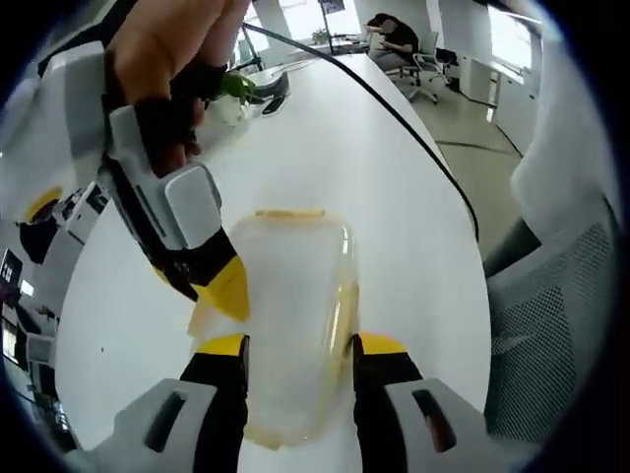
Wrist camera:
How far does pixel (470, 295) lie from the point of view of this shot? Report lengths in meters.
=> about 0.162 m
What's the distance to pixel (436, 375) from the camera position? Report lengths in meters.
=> about 0.132 m
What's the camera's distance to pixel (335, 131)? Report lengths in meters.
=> about 0.370 m
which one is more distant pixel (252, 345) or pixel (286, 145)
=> pixel (286, 145)
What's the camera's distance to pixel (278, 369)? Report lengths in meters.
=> about 0.172 m
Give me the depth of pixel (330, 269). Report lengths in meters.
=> about 0.219 m
